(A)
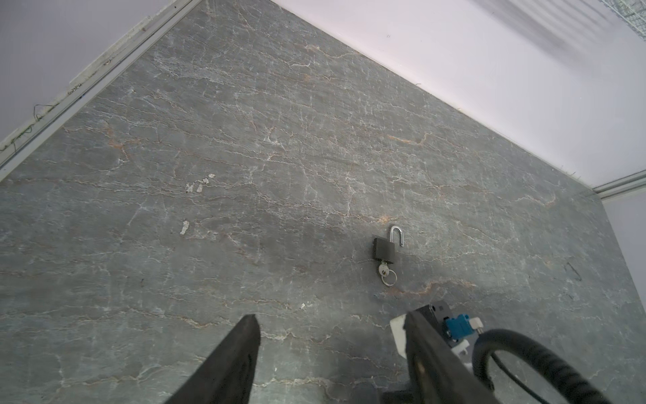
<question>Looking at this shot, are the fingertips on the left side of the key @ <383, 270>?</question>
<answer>yes</answer>
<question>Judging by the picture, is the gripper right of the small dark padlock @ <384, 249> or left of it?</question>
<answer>left</answer>
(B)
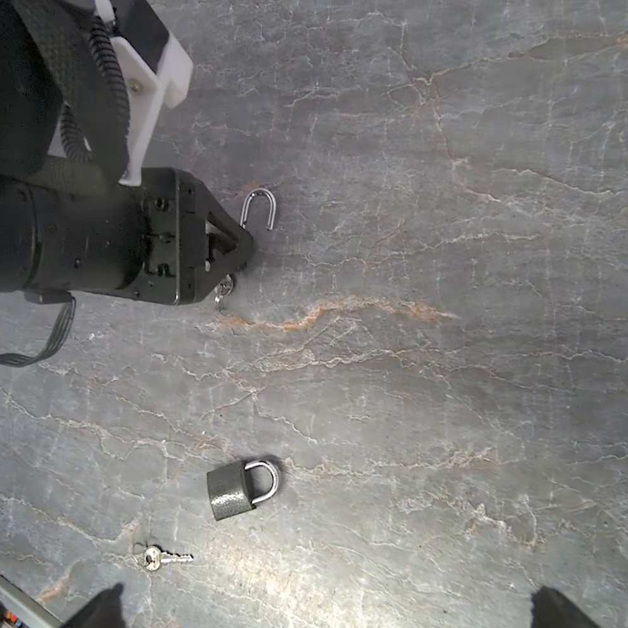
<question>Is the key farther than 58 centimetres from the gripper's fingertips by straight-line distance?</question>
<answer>no</answer>
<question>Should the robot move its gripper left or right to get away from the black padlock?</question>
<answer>right</answer>
